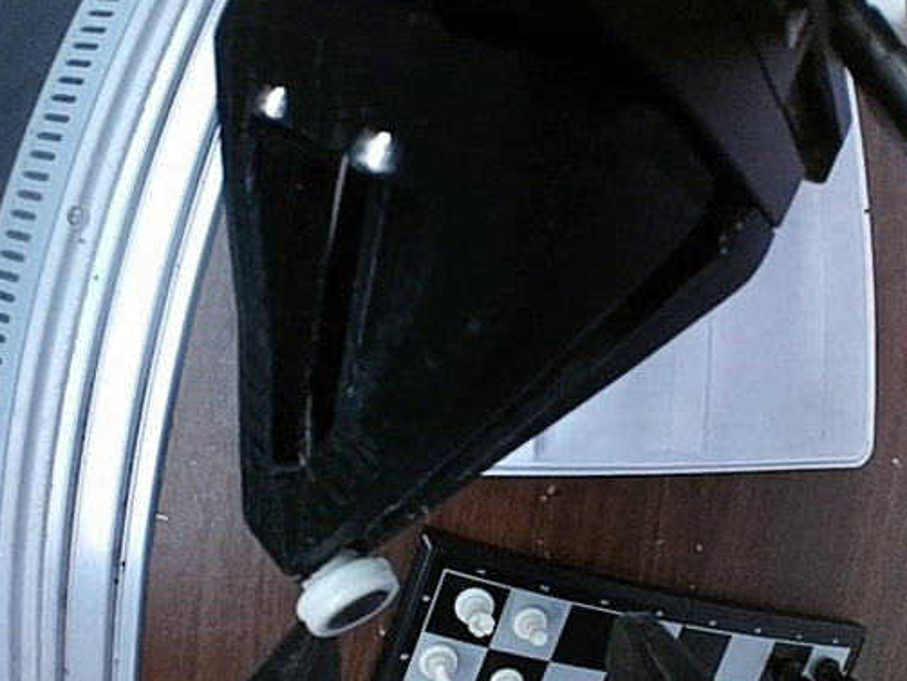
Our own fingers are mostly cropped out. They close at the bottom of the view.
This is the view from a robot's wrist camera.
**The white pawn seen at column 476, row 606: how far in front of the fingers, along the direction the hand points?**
approx. 11.8 cm

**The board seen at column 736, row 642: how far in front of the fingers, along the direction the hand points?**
approx. 12.0 cm

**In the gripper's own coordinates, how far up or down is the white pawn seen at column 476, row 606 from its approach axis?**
down by 13.1 cm

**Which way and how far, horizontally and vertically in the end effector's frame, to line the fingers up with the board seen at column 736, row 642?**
right by 14.1 cm / down by 17.9 cm

